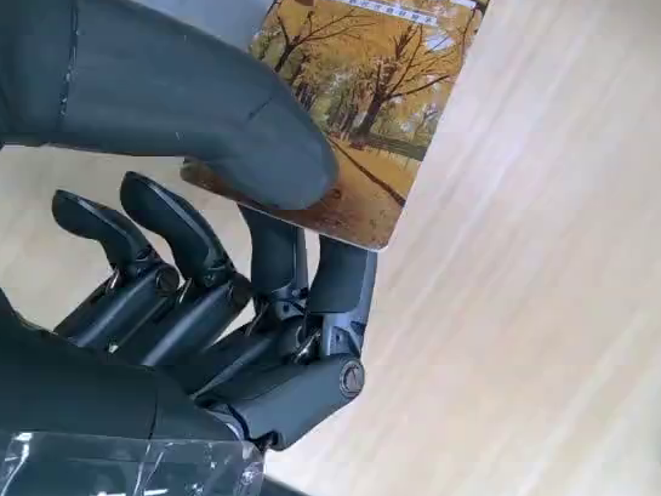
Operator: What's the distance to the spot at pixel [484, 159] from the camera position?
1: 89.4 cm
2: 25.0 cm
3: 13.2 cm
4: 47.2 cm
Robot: 2
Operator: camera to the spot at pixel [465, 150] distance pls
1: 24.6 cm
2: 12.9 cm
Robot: 1
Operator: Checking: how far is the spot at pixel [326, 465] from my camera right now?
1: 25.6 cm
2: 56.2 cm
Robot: 1
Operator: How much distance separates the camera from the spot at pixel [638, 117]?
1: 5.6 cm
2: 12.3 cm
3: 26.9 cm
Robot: 3
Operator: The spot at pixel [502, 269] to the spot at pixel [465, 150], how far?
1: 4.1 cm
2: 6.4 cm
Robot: 2
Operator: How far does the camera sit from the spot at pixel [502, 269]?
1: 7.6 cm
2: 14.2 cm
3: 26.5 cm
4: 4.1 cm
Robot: 3
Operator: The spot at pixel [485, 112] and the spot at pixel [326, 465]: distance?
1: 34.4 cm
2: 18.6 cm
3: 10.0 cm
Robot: 2
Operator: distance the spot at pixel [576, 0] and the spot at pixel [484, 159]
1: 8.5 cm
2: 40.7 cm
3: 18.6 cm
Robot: 1
